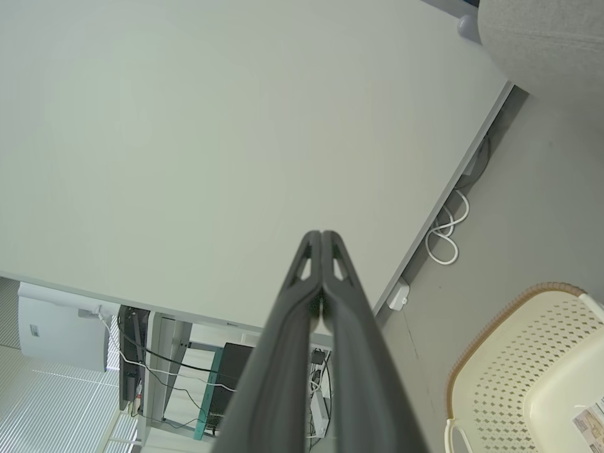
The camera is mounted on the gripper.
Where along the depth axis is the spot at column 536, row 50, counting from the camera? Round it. 26 centimetres
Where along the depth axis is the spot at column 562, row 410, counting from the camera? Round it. 42 centimetres
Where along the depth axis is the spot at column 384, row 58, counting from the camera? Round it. 61 centimetres
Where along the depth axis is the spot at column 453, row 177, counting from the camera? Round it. 75 centimetres
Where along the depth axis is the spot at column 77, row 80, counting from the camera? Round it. 64 centimetres
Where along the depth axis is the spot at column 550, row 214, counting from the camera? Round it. 54 centimetres
